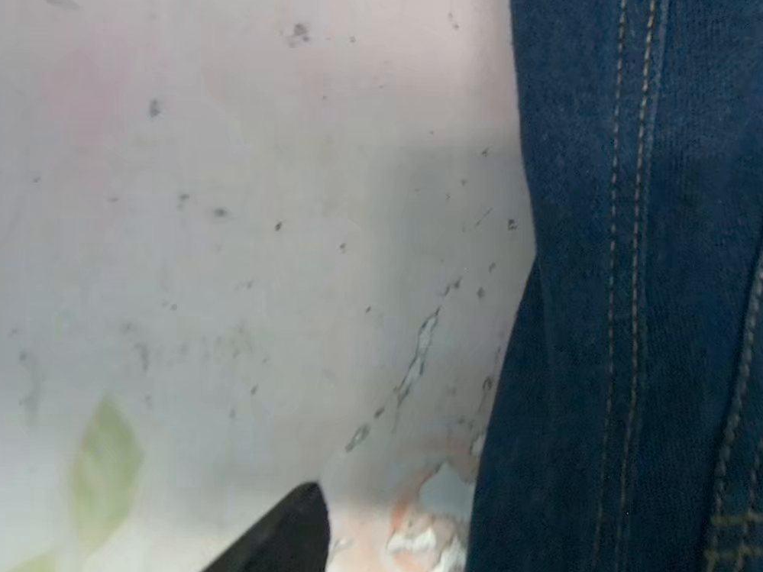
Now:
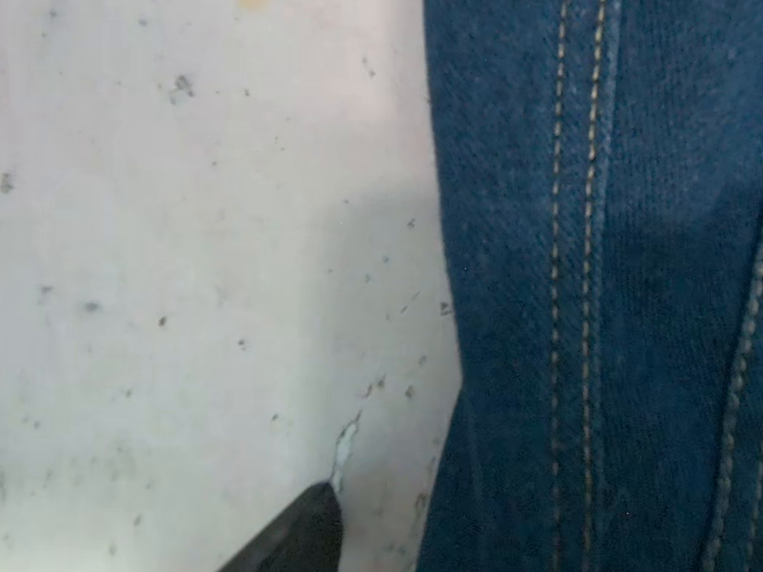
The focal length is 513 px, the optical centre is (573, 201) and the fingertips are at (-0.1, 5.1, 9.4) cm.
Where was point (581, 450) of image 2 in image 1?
[626, 335]
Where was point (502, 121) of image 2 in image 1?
[577, 54]
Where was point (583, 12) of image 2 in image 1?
out of view
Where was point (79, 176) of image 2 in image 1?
[213, 104]
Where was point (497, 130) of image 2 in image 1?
[573, 61]
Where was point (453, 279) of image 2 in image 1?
[532, 181]
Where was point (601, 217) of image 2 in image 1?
[651, 139]
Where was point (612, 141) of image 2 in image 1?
[662, 78]
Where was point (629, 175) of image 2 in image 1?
[674, 106]
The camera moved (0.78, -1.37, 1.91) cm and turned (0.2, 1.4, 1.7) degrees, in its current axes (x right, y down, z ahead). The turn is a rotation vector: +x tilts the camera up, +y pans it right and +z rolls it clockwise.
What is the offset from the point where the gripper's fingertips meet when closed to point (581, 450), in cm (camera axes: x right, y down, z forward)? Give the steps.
Same point in image 1: (626, 335)
Lens distortion: small
With the camera's turn undone = (626, 335) rotated by (-0.2, -1.4, -1.7) degrees = (617, 335)
Shift in y = 335 - 450 = -115 px
Pixels from centre = 335 - 201 = 134 px
Depth = (focal length × move down - pixels from centre × move ahead) / shift = (513 × (-1.37) - 134 × 1.91) / (-115) = (-702.81 - 255.94) / (-115) = -958.75 / (-115) = 8.3 cm
Right of the camera ≈ 0.1 cm
Down from the camera ≈ 3.7 cm
Offset = (right, down, depth) - fingertips = (0.1, 3.7, 8.3) - (-0.1, 5.1, 9.4) = (0.2, -1.4, -1.1) cm
Between the fingers? maybe
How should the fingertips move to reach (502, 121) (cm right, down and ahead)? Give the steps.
Same point in image 1: (577, 54)
Lens distortion: small, but non-square pixels can throw off triangulation
Depth ≈ 8.6 cm
Right of the camera = (x - centre x) × depth / focal length = (502 - 573) × 8.6 / 513 = -1.2 cm
Down from the camera = (y - centre y) × depth / focal length = (121 - 201) × 8.6 / 513 = -1.3 cm
Offset = (right, down, depth) - fingertips = (-1.2, -1.3, 8.6) - (-0.1, 5.1, 9.4) = (-1.1, -6.4, -0.8) cm
Between the fingers? no
